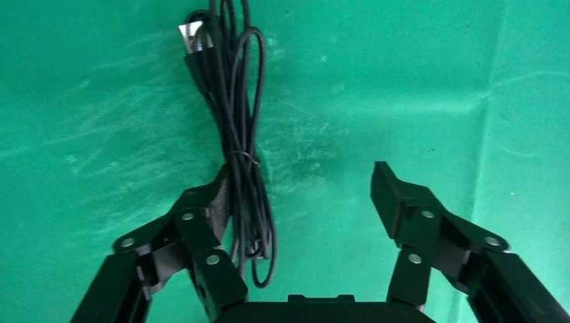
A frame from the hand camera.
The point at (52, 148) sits 14.3 centimeters from the camera.
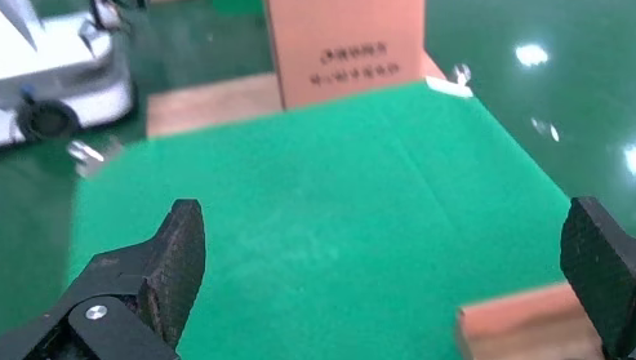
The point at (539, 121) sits 73.7 centimeters from the camera.
